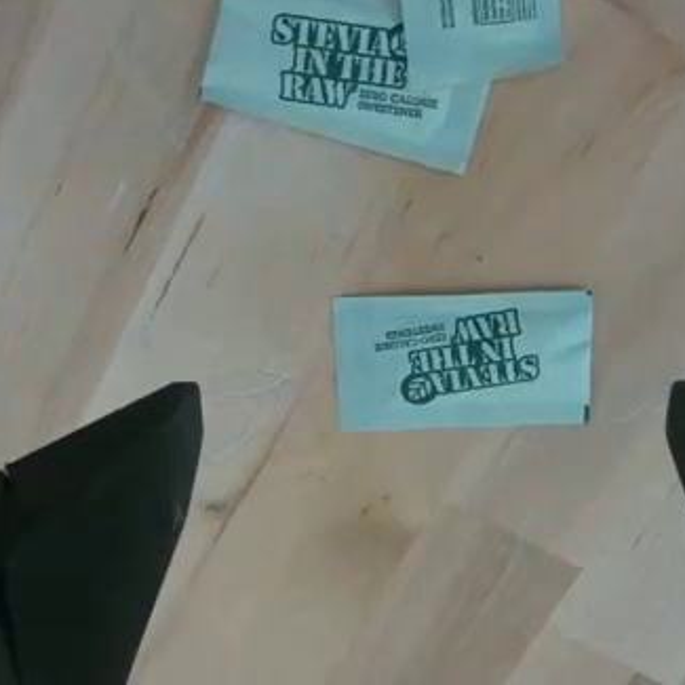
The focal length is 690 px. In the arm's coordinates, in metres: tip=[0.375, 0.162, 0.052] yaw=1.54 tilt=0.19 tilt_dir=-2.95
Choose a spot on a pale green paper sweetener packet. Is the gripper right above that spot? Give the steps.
Pale green paper sweetener packet: at (304, 66)
Spot straight below the gripper: (439, 339)
Gap right in the image ≈ -0.031 m
Gap up in the image ≈ 0.064 m
Image right, in the arm's axes = (cos(yaw), sin(yaw)) = (cos(1.54), sin(1.54)) = (0.031, 1.000)
Image up, in the arm's axes = (-sin(yaw), cos(yaw)) = (-1.000, 0.031)
Move = gap right × image right + gap up × image up = -0.031 × (0.031, 1.000) + 0.064 × (-1.000, 0.031) = (-0.065, -0.029) m
Goal = tip + move = (0.375, 0.162) + (-0.065, -0.029) = (0.310, 0.133) m
Length of the move = √((-0.065)² + (-0.029)²) = 0.071 m
Lined up (within 0.02 m)? 0.071 ≥ 0.02, so no
